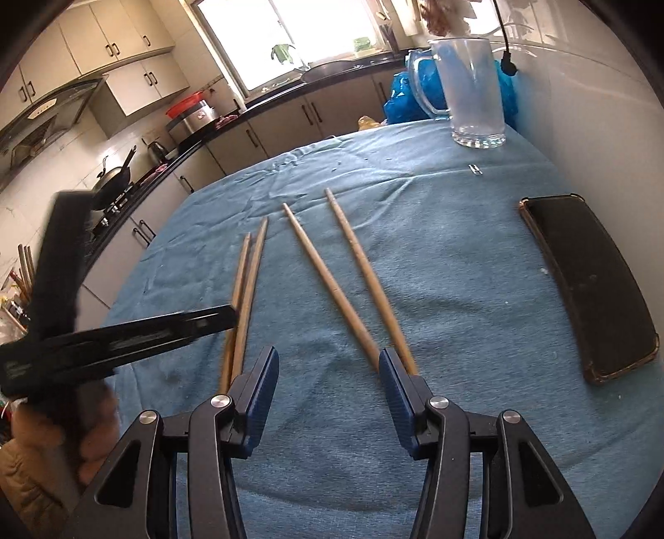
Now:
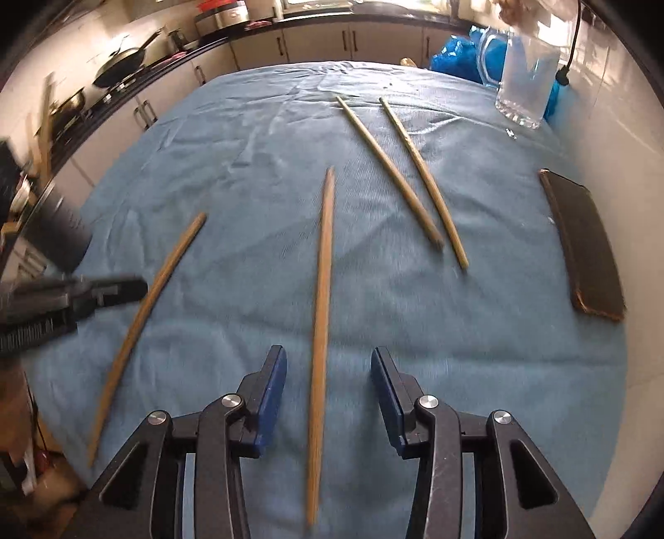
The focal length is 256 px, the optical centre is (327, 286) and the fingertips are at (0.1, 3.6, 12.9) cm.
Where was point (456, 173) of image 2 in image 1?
[415, 264]
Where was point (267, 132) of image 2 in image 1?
[223, 268]
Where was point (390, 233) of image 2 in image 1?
[336, 377]
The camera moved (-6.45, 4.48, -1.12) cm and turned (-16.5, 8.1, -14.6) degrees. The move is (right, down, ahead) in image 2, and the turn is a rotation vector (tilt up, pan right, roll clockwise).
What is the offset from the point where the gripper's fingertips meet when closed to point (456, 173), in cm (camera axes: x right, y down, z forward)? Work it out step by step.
In image 1: (415, 264)
Lens distortion: too large to triangulate
Depth ≈ 18.2 cm
Right of the camera ≈ 11.0 cm
Down from the camera ≈ -9.6 cm
Offset = (right, down, depth) - fingertips = (11.0, -9.6, 18.2) - (0.1, 3.6, 12.9) = (10.9, -13.2, 5.3) cm
Would the fingertips close on that exact spot? no
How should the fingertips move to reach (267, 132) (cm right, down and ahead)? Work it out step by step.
In image 1: (223, 268)
Lens distortion: significant, but it mostly cancels in the depth
Corrected for the turn = (223, 268) rotated by (16.5, -8.1, 14.6) degrees = (187, 150)
Parallax in x = 187 - 267 = -80 px
Pixels from centre = 187 - 327 = -140 px
Depth = (focal length × move right - pixels from centre × move ahead) / parallax = (256 × (-6.45) - (-140) × (-1.12)) / (-80) = (-1651.2 - 156.8) / (-80) = -1808 / (-80) = 22.6 cm
Right of the camera ≈ -6.3 cm
Down from the camera ≈ -16.1 cm
Offset = (right, down, depth) - fingertips = (-6.3, -16.1, 22.6) - (0.1, 3.6, 12.9) = (-6.4, -19.7, 9.7) cm
Would the fingertips close on that exact spot? no
